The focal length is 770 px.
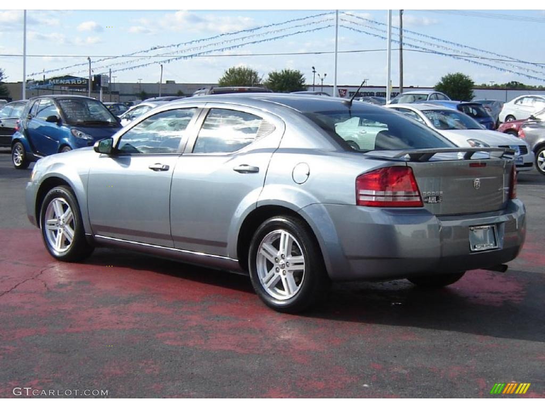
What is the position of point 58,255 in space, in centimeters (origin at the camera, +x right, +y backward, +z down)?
(-204, -737, 49)

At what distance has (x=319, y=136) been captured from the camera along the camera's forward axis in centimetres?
561

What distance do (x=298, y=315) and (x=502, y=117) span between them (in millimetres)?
26760

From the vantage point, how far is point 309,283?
211 inches

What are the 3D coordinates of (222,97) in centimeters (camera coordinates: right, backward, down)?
(-42, -638, -88)

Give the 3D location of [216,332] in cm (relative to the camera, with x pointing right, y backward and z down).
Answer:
(-37, -512, 86)

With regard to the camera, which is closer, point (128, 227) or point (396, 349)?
point (396, 349)

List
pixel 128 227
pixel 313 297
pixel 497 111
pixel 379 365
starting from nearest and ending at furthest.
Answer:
pixel 379 365 < pixel 313 297 < pixel 128 227 < pixel 497 111

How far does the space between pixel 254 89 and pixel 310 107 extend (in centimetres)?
1035

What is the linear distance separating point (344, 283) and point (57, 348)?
276 cm

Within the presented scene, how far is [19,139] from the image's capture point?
58.1 feet

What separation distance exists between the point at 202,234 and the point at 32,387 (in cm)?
223

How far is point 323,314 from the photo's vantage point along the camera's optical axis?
5598mm

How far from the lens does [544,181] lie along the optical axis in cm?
1667

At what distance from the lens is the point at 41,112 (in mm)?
16969

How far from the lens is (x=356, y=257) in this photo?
516cm

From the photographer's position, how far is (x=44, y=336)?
197 inches

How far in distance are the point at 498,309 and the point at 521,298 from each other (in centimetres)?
47

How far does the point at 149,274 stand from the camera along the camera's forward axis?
6934 millimetres

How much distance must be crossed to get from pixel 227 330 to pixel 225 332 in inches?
2.1

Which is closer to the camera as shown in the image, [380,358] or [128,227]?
[380,358]

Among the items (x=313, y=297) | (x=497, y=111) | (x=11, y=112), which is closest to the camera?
(x=313, y=297)
